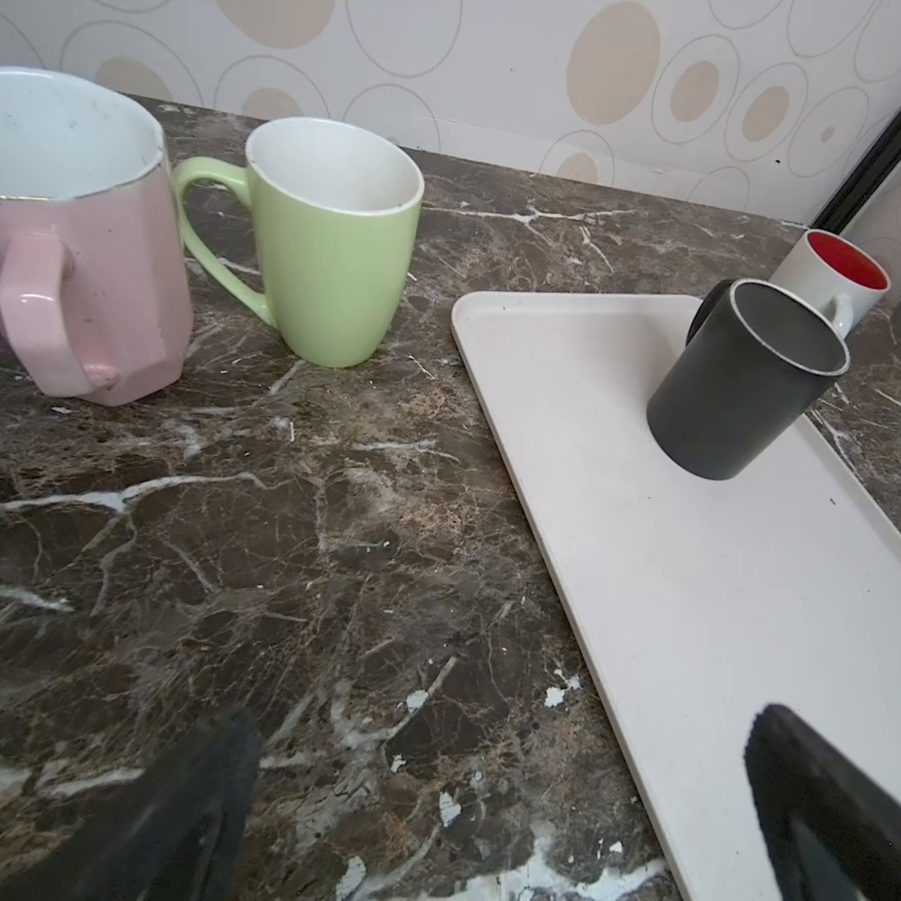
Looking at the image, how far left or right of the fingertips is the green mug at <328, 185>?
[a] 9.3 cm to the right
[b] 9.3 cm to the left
b

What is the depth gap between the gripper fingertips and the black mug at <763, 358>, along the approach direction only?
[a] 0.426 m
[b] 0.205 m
b

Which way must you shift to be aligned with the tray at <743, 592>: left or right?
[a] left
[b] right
b

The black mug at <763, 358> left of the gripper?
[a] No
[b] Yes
a

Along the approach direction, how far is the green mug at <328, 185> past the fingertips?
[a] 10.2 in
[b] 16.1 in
a

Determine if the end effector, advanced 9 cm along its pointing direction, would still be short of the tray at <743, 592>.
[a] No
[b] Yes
b

